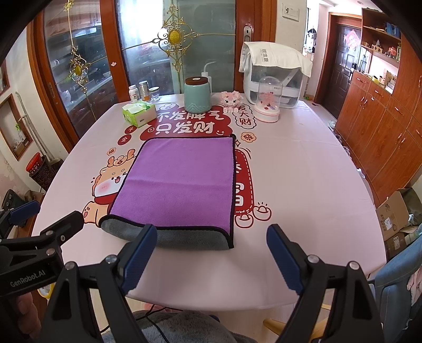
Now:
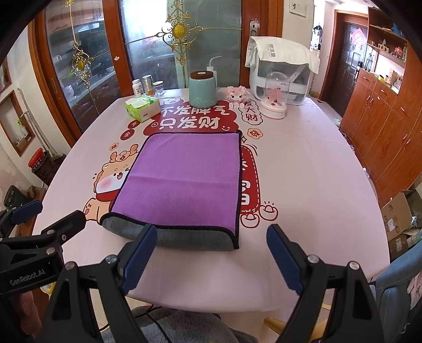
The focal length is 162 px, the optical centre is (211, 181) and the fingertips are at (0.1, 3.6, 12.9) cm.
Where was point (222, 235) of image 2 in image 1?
[217, 234]
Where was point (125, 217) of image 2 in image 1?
[124, 219]
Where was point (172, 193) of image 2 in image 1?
[168, 196]
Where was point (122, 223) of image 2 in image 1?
[121, 225]
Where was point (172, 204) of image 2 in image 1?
[169, 206]
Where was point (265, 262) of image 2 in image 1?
[262, 262]
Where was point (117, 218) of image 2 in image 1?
[116, 220]
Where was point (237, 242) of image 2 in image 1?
[232, 241]
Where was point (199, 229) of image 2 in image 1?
[195, 229]
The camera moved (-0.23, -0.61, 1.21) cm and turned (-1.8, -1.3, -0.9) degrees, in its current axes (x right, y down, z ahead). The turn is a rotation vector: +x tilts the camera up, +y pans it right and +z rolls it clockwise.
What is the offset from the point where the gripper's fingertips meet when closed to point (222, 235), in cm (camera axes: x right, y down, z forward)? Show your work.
Match in image 1: (217, 234)
Lens distortion: small
With the camera's turn undone = (217, 234) rotated by (1.8, 1.3, 0.9) degrees = (220, 229)
Parallax in y = 229 - 235 = -6 px, too small to triangulate
Depth: about 26.8 cm
Right of the camera: about 1.9 cm
Down from the camera: about 9.3 cm
Offset = (right, down, depth) - fingertips = (1.9, 9.3, 26.8) - (0.1, 3.6, 12.9) = (1.8, 5.7, 13.9) cm
Would closing now pinch that exact spot? no
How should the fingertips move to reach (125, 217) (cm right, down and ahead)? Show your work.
Match in image 1: (124, 219)
Lens distortion: too large to triangulate
Depth: about 30.0 cm
Right of the camera: about -18.0 cm
Down from the camera: about 7.6 cm
Offset = (right, down, depth) - fingertips = (-18.0, 7.6, 30.0) - (0.1, 3.6, 12.9) = (-18.1, 4.0, 17.1) cm
Would closing now pinch that exact spot? no
